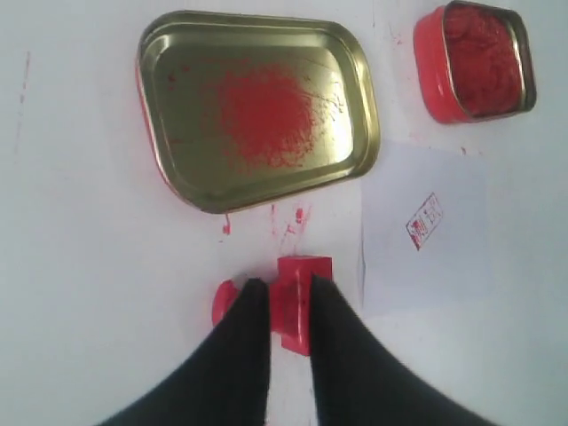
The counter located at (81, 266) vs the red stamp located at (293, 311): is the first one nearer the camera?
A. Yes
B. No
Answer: A
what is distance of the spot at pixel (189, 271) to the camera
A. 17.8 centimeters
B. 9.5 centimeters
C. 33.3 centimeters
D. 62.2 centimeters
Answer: A
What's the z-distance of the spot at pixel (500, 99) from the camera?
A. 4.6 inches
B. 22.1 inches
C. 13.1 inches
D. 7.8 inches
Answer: C
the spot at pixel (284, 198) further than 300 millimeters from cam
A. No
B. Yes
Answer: A
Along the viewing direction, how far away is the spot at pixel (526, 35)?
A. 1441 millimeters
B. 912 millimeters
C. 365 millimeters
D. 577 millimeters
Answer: C
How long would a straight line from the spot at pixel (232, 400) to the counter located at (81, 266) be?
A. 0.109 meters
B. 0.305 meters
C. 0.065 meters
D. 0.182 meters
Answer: A
